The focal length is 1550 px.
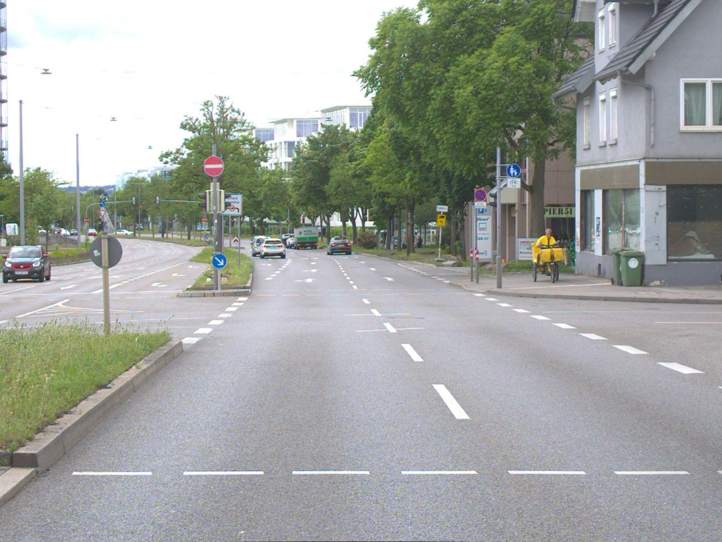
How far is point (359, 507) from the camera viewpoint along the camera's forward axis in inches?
351

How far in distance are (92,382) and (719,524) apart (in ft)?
22.1

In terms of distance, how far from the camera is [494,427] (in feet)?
41.4

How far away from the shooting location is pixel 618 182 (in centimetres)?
4948

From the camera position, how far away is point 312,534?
26.3 ft

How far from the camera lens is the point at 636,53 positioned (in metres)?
45.8

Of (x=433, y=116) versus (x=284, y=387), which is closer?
(x=284, y=387)

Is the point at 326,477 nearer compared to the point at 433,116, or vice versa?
the point at 326,477

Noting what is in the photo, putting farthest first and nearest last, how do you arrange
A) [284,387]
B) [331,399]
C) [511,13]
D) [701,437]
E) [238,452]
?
[511,13]
[284,387]
[331,399]
[701,437]
[238,452]

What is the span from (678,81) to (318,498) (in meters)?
36.2

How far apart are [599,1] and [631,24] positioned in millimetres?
3695

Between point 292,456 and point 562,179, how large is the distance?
6469 cm

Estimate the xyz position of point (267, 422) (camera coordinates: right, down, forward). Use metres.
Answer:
(-0.77, 1.25, 12.79)

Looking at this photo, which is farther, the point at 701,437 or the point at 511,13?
the point at 511,13

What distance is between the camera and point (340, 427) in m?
12.6

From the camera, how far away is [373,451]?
11198 mm

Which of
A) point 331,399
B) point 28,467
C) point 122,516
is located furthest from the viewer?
point 331,399

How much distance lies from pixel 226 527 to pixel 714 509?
2846 millimetres

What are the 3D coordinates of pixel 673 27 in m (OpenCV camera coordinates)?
(8.78, -6.79, 43.47)

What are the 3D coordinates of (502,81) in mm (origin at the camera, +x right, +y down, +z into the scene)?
(5344, -7065, 58284)

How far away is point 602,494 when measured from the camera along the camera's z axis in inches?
370

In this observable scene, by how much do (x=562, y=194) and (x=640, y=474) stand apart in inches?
2555

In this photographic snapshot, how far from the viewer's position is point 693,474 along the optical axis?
402 inches
